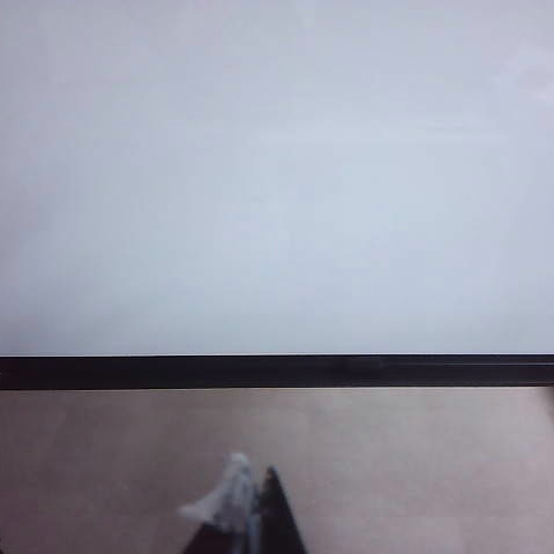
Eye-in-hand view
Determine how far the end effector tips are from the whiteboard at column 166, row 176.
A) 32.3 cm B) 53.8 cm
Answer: A
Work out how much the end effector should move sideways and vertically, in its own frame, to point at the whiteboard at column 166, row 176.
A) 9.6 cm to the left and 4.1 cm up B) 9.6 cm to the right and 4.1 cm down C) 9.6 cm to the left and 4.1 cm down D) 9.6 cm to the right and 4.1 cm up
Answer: C
